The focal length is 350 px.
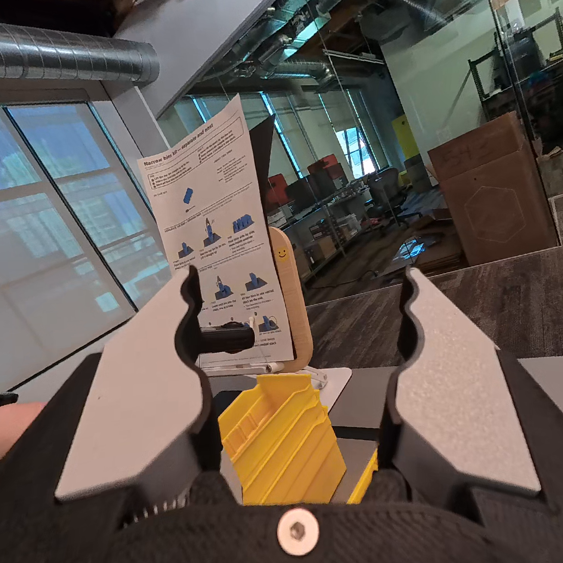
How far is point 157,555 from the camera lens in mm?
48

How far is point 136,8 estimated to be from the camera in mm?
3212

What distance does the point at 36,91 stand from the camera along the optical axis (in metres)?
3.23

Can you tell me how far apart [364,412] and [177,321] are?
1.742ft

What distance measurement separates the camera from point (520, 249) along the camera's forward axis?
2.37 metres

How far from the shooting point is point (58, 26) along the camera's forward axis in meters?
3.14

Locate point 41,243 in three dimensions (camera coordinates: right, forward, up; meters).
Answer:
(-1.984, 3.063, 0.307)

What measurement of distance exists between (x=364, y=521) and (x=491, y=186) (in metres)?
2.77

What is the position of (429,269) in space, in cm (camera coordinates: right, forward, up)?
(129.5, 292.3, 9.4)

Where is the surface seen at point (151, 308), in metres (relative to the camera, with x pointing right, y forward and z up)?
(-0.038, 0.107, -0.008)

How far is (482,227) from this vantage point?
96.49 inches

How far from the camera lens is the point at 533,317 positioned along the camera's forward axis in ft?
5.60

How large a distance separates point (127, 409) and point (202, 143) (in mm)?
641

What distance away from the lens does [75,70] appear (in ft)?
9.29

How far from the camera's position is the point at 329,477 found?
441 millimetres
